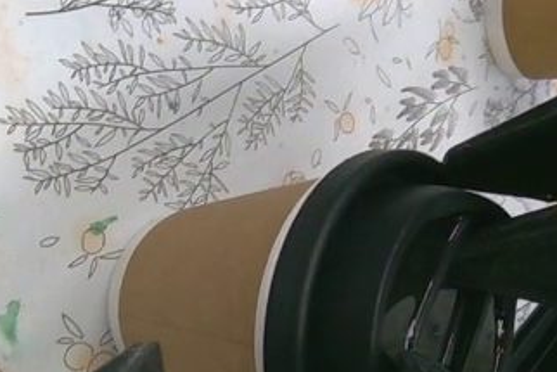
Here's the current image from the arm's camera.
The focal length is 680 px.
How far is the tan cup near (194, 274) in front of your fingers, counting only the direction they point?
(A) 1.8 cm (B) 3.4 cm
B
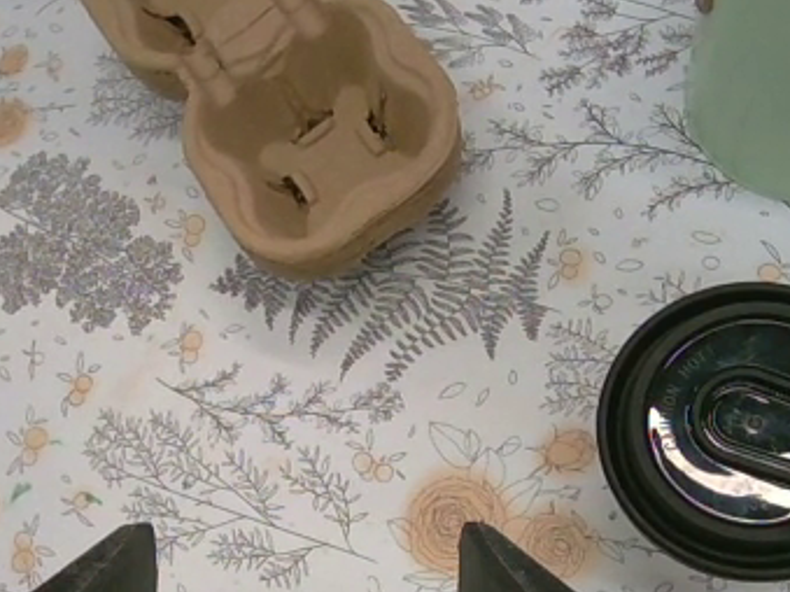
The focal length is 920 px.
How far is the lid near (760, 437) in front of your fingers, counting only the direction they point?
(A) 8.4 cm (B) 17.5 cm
A
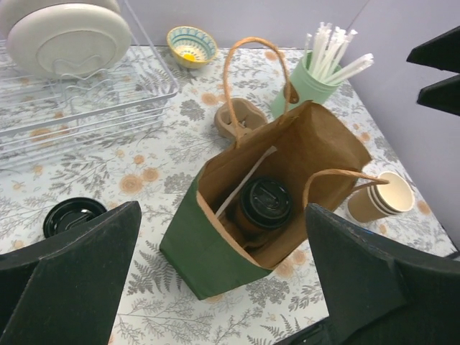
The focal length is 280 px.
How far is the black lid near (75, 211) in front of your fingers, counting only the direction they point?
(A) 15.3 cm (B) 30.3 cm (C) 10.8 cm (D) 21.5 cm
A
